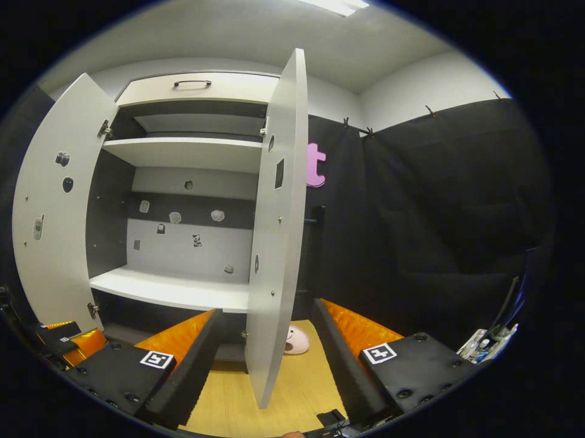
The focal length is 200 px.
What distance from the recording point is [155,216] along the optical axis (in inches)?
23.74

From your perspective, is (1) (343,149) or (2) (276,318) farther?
(1) (343,149)

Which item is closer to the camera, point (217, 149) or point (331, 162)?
point (217, 149)

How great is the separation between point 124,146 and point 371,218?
4.105 ft

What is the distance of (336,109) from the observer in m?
1.785

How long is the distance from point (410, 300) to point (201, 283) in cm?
100.8

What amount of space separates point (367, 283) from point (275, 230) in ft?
3.354

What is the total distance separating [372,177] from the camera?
1164mm

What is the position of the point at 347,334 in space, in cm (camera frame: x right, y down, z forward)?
(3.5, 7.5, 9.3)

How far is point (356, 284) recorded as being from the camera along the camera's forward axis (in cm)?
108.8

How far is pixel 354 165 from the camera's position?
1.152 m

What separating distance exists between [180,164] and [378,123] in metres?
1.932

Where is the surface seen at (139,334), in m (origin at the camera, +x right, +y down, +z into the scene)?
(-0.452, 0.412, 0.352)

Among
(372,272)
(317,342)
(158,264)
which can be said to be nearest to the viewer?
(158,264)

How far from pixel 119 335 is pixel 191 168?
0.743 metres

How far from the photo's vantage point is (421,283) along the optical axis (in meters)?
0.796

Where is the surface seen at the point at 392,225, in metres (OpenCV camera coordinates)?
(0.577, 0.041, 1.017)

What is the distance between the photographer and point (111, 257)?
16.75 inches

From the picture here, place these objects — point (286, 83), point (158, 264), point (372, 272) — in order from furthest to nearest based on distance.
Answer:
1. point (372, 272)
2. point (158, 264)
3. point (286, 83)

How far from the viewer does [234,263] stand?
0.696 metres

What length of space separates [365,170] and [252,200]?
0.860 meters

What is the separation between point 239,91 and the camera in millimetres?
468

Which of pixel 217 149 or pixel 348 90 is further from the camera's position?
pixel 348 90
